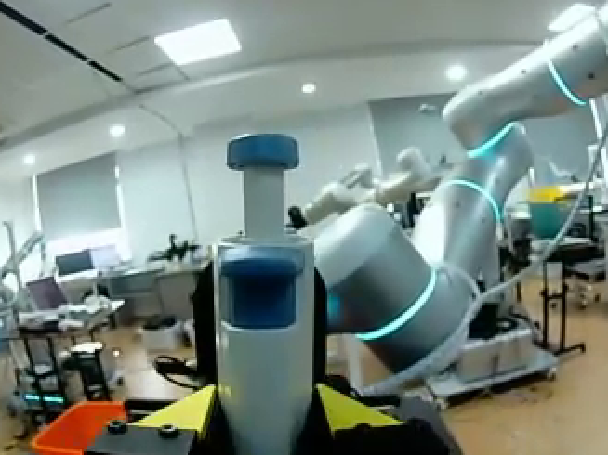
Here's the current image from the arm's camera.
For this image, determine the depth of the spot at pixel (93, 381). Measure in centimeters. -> Maybe 242.3 cm.
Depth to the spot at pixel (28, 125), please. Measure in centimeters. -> The spot at pixel (28, 125) sits about 344.8 cm away.
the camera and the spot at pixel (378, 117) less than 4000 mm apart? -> no
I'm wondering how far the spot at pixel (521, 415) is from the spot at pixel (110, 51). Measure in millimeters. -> Straight line: 3585 mm.
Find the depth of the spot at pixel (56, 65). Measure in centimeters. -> That's 249.2 cm.
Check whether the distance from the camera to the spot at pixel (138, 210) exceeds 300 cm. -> yes
